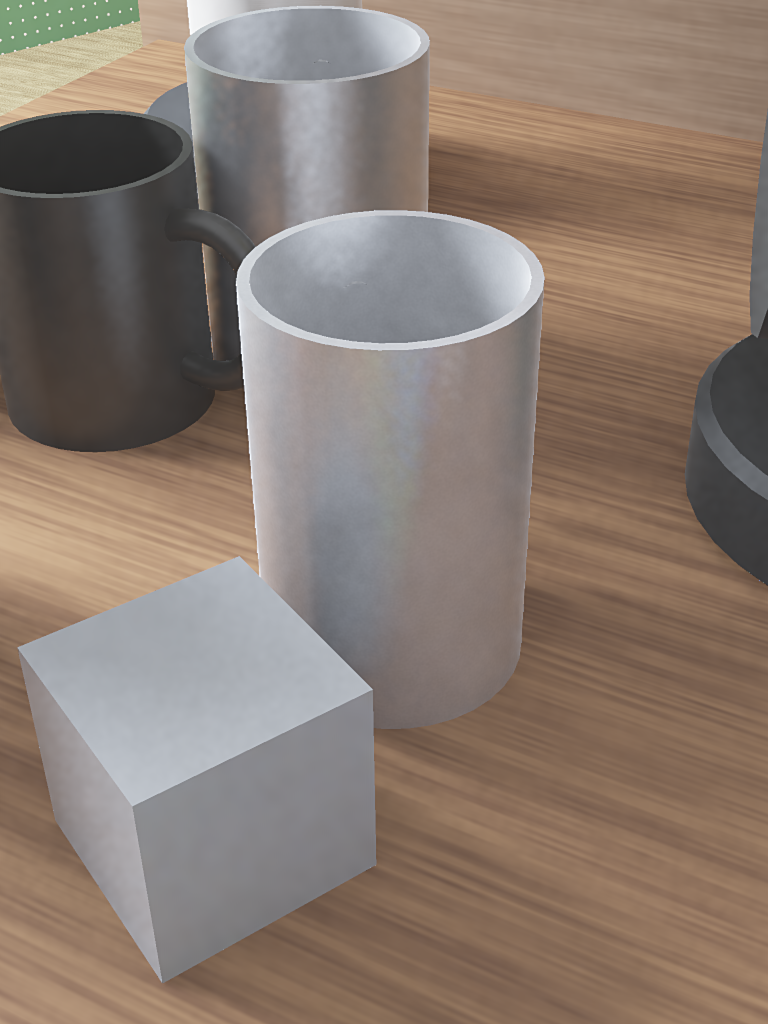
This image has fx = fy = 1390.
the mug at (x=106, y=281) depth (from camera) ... 43 centimeters
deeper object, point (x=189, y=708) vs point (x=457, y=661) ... Point (x=457, y=661)
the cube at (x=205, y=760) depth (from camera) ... 28 centimeters
